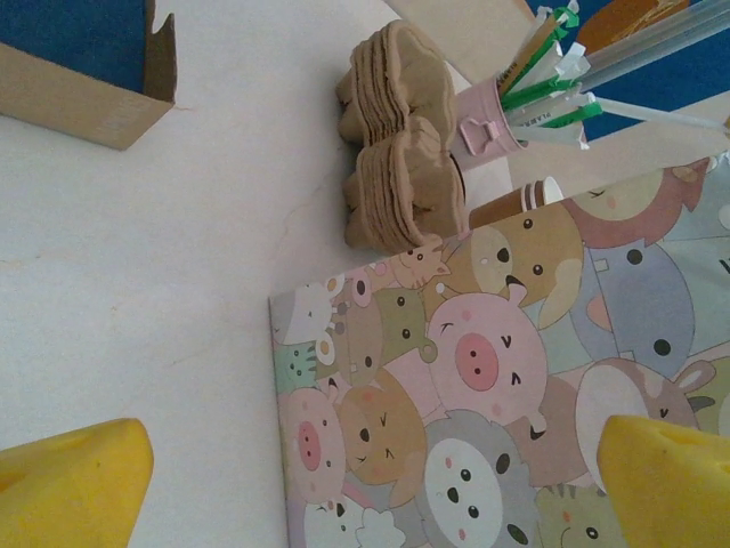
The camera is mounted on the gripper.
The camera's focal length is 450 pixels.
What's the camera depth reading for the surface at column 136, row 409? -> Somewhere near 23.6 cm.
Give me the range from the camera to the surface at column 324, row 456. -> Close to 26.7 cm.
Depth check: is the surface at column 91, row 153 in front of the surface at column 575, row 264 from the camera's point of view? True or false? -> false
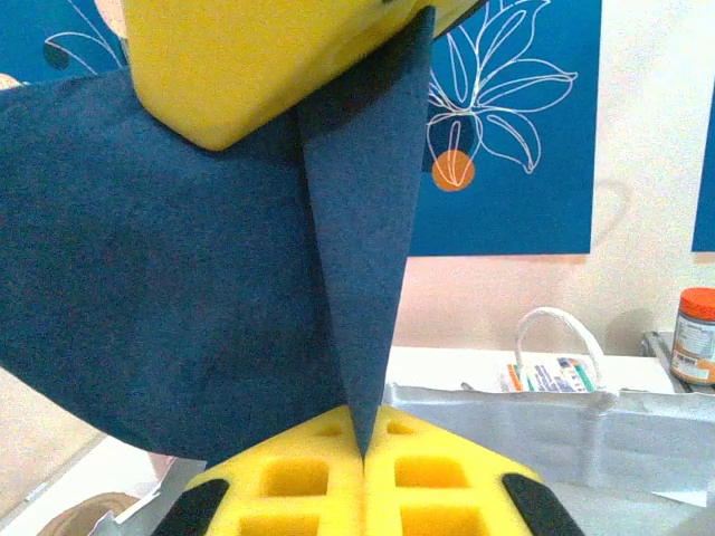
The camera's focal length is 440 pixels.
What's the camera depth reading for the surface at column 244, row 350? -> Somewhere near 9.8 cm.
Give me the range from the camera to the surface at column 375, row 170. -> Close to 7.0 cm.
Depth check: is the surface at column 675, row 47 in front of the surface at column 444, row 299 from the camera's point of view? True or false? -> true
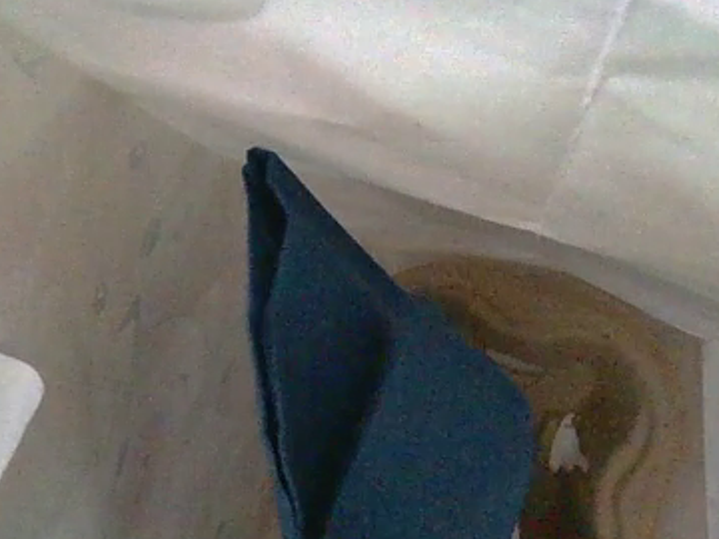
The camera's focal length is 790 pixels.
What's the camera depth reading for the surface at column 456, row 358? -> Somewhere near 13.1 cm.
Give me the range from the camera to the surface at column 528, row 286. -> Close to 24.8 cm.
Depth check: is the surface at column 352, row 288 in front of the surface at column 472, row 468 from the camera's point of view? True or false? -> true
